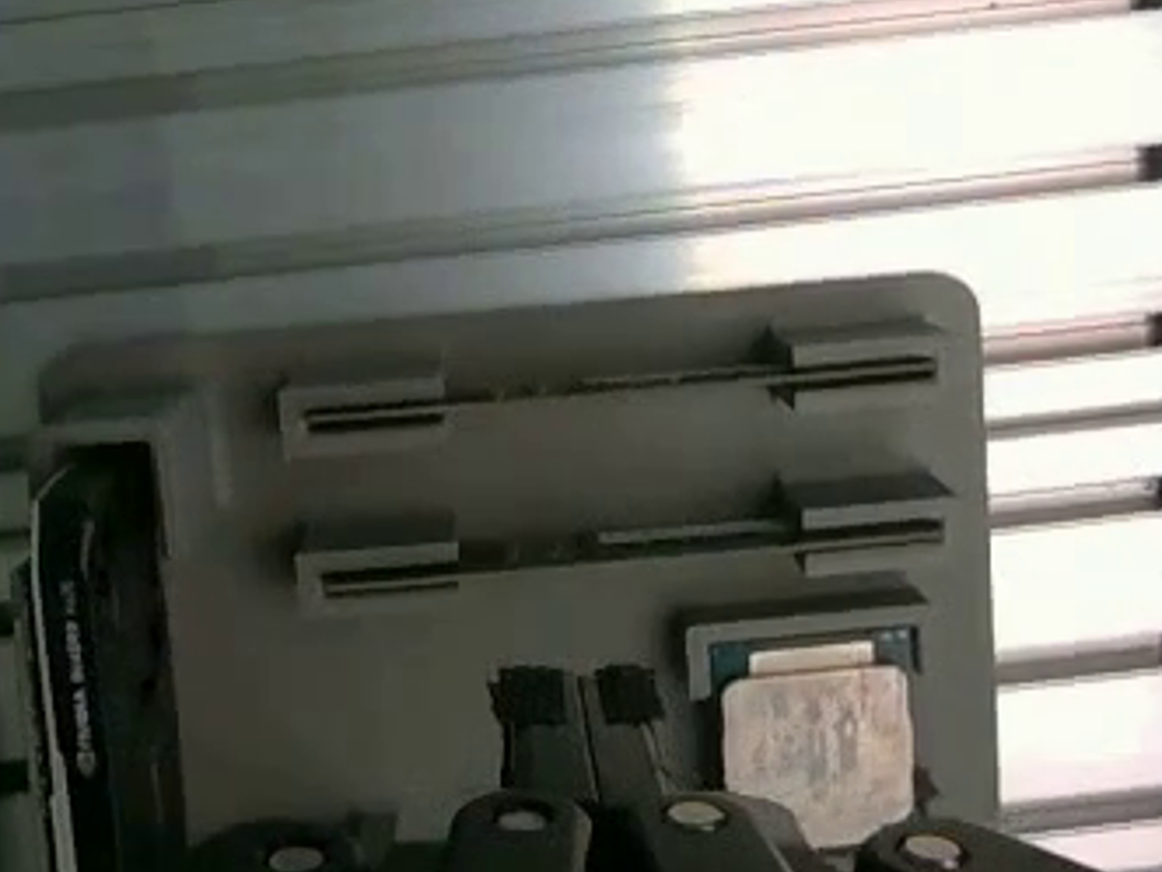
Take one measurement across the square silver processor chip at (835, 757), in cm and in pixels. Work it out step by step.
Physical size ≈ 4.3 cm
Opposite edges: (726, 768), (911, 751)
Size in pixels = √((911 - 726)² + (768 - 751)²) = 186 px
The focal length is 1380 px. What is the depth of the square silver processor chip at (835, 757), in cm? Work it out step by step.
Distance = focal length · physical size / size in pixels = 1380 · 4.3 / 186 = 31.9 cm
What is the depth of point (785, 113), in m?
0.318
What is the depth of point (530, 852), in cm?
10.2
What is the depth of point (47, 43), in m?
0.310
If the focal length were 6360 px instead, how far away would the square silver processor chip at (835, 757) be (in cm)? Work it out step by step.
Distance = focal length · physical size / size in pixels = 6360 · 4.3 / 186 = 147.0 cm
